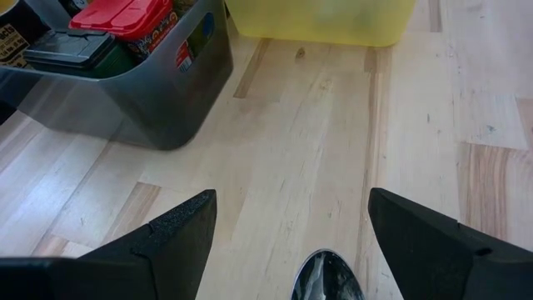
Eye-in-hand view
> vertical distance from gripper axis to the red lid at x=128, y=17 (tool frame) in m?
0.079 m up.
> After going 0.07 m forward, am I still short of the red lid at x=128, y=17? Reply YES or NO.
YES.
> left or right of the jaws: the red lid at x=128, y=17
Left.
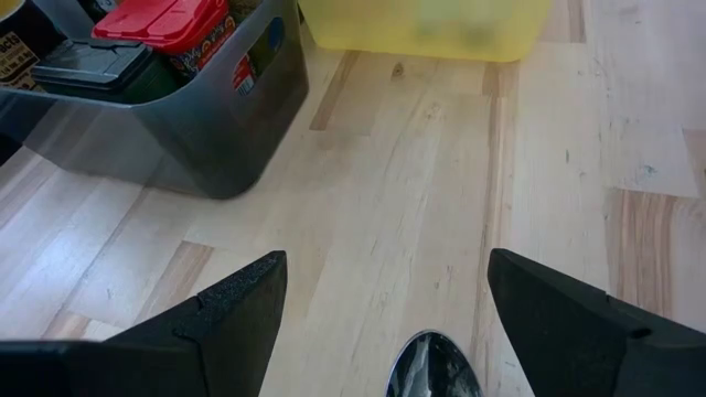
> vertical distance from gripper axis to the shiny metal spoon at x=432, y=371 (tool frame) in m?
0.046 m down.
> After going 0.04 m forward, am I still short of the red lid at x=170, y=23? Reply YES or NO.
YES.
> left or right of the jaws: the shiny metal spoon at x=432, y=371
Right.
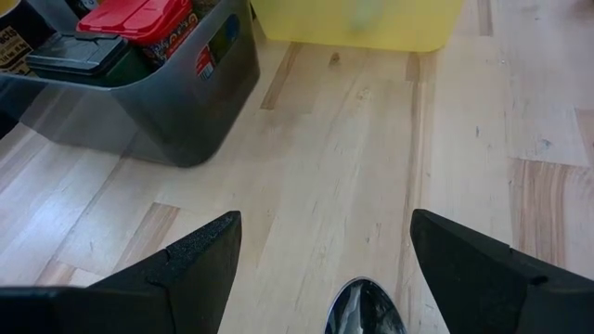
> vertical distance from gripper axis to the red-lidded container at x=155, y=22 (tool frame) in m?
0.077 m up.
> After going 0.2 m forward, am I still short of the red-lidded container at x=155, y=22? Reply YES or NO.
NO.
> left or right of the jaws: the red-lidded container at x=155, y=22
Left.
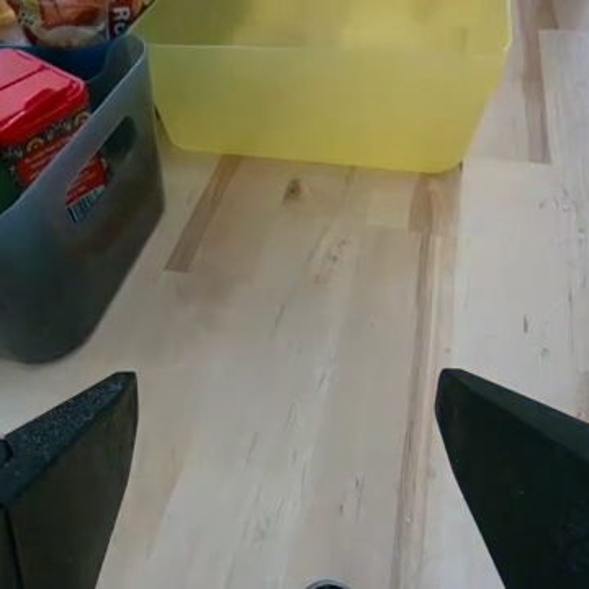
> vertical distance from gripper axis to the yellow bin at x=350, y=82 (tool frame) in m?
0.067 m up.
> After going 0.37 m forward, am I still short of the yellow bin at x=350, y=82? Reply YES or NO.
NO.
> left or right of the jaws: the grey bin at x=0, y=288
Left.
